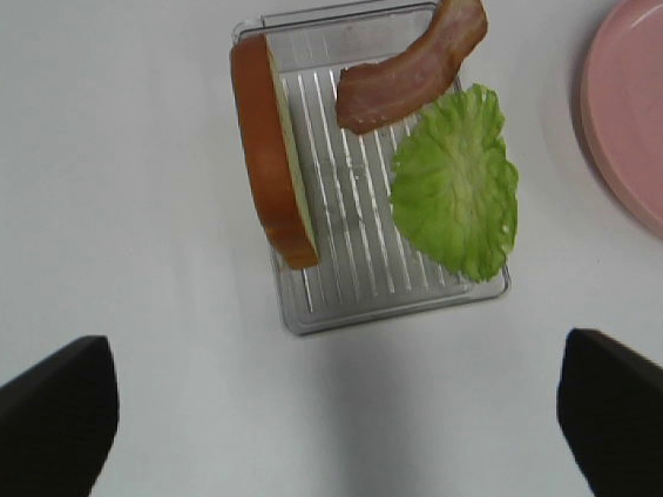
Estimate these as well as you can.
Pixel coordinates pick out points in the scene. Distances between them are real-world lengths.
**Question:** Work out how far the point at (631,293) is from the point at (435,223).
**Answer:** Just about 0.138 m.

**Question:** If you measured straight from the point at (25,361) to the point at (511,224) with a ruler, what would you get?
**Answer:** approx 0.300 m

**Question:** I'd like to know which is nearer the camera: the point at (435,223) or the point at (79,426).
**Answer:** Going with the point at (79,426).

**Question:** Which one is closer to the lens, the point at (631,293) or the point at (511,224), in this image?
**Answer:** the point at (511,224)

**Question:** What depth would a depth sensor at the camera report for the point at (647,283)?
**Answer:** It's roughly 0.387 m from the lens.

